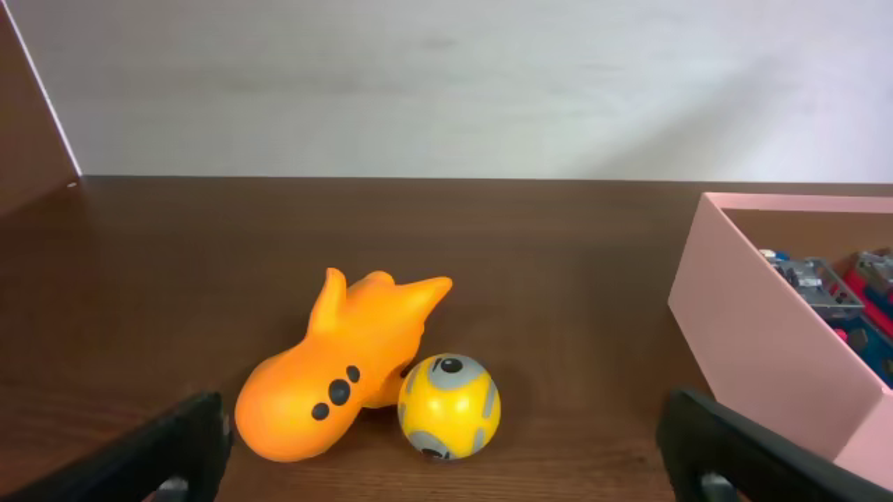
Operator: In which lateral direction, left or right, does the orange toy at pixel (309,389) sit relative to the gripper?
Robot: Left.
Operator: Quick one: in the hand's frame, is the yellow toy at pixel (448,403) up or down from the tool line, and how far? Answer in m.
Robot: 0.105m down.
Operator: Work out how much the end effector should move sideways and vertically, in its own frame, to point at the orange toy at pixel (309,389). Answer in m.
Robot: 0.071m to the left, then 0.096m down.
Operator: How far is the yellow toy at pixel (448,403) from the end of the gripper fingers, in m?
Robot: 0.152m.
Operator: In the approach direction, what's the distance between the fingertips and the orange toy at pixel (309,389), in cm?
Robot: 10.9cm.
